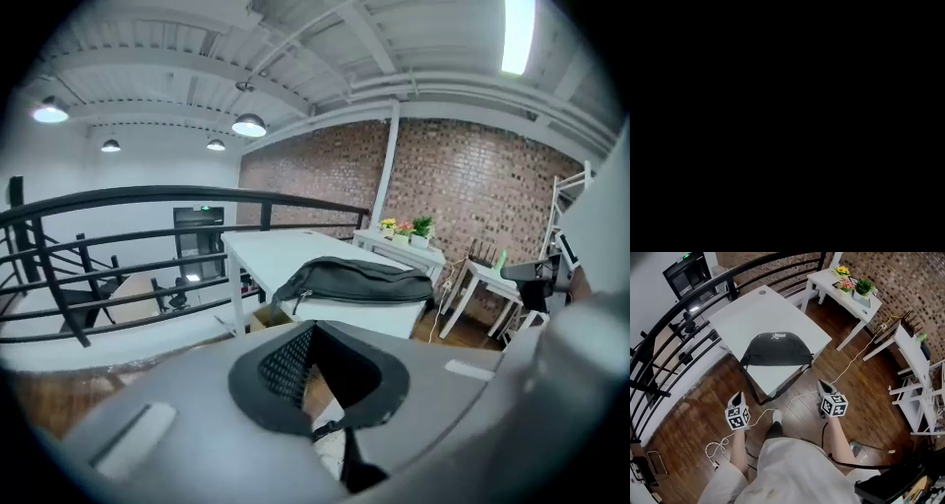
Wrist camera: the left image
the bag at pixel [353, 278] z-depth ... 33.1 cm
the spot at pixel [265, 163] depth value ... 383.7 cm
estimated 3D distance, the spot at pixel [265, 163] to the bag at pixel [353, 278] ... 460.1 cm
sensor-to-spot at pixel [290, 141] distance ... 303.2 cm
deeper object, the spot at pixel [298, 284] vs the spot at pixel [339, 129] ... The spot at pixel [339, 129]
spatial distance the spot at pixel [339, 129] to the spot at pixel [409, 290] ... 282.2 cm
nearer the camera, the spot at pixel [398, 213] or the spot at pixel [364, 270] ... The spot at pixel [364, 270]
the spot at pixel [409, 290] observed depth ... 34.6 cm
